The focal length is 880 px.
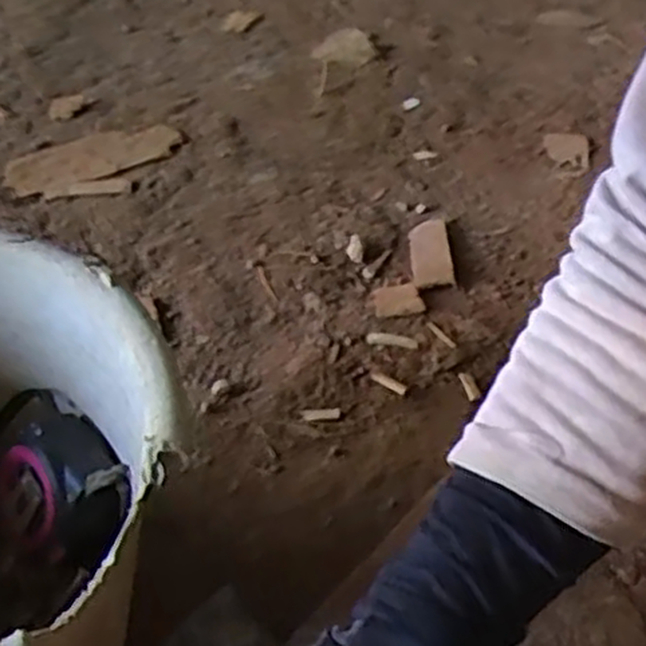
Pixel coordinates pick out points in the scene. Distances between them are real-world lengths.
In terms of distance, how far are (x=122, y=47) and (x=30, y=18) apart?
6.16 inches

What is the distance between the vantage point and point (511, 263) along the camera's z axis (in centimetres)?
77.7

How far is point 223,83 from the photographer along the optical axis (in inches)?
38.62

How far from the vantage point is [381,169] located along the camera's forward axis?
33.79 inches

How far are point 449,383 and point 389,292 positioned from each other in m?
0.107

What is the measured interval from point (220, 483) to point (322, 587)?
11.4cm

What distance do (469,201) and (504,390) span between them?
506 millimetres

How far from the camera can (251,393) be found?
64.9 cm

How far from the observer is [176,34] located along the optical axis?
3.511 ft

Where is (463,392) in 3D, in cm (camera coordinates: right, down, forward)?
(10.6, 5.2, 66.4)

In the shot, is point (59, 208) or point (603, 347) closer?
point (603, 347)

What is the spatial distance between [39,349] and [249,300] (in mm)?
266

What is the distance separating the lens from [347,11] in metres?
1.107

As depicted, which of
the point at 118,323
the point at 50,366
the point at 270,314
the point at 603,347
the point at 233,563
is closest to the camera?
the point at 603,347

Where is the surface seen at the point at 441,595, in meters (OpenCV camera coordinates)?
(0.042, 0.097, 0.308)

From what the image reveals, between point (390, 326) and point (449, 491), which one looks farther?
point (390, 326)

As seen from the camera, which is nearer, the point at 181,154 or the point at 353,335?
the point at 353,335

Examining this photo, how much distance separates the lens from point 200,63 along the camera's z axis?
1014 millimetres

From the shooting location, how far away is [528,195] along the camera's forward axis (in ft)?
2.761

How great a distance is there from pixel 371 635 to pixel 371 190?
1.905ft

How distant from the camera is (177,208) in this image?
2.671 ft

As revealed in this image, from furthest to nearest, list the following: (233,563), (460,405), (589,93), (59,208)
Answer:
1. (589,93)
2. (59,208)
3. (460,405)
4. (233,563)

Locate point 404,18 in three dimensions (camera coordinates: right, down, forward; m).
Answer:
(0.097, -0.365, 1.065)
